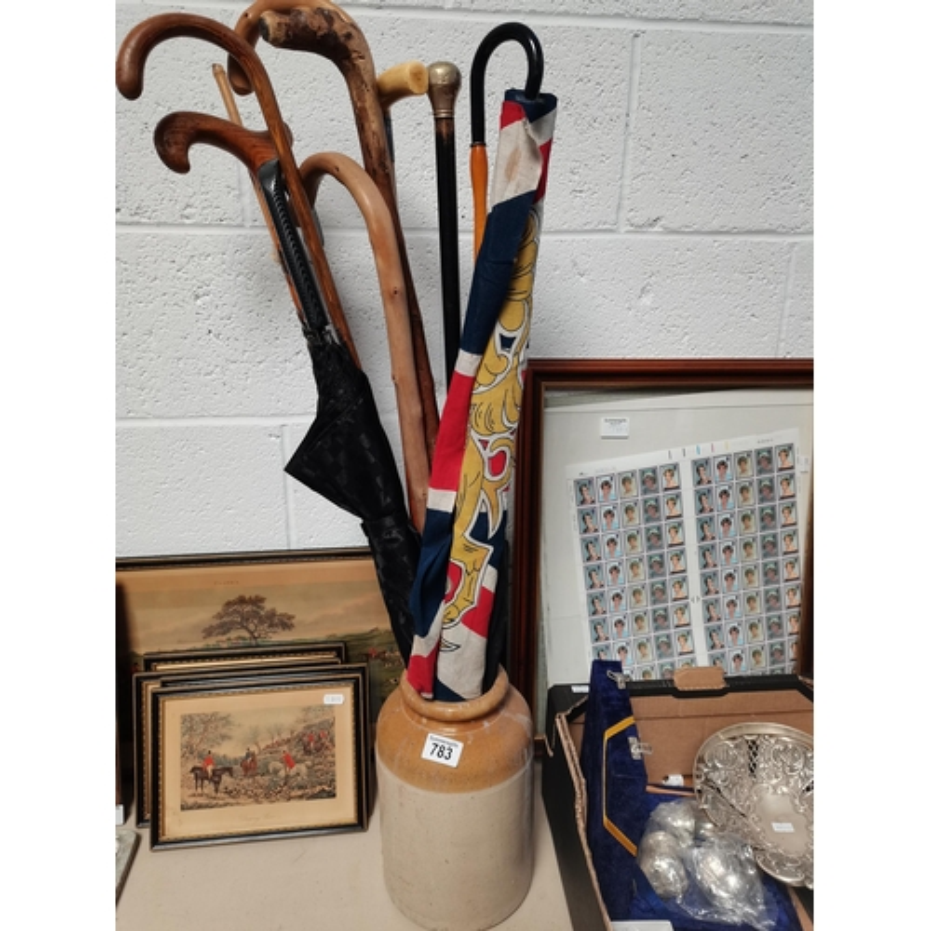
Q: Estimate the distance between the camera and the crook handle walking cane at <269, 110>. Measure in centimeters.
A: Close to 99 centimeters.
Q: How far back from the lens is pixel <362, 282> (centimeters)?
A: Roughly 124 centimeters from the viewpoint.
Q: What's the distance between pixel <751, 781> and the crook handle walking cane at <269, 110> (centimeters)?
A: My estimate is 106 centimeters.
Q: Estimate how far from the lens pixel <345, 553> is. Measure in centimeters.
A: Pixel <345, 553> sits about 130 centimeters away.
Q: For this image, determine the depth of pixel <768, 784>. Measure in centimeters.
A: I'd say 129 centimeters.
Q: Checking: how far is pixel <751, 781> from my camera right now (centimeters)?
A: Looks like 129 centimeters.
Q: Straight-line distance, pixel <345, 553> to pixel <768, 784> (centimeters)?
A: Approximately 67 centimeters.
